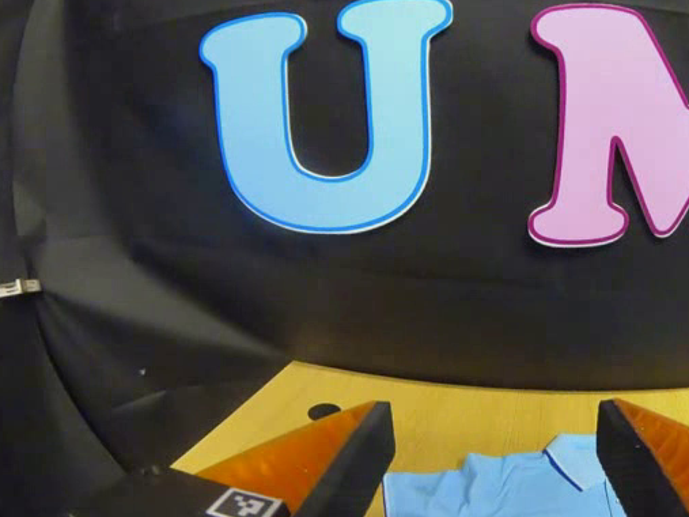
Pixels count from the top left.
Seen from the camera, the surface at (x=479, y=113) lies at a depth of 0.434 metres.
Seen from the camera, the surface at (x=177, y=332) lies at a depth of 0.832 metres.
Seen from the camera, the surface at (x=413, y=140) lies at a depth of 0.466 metres.
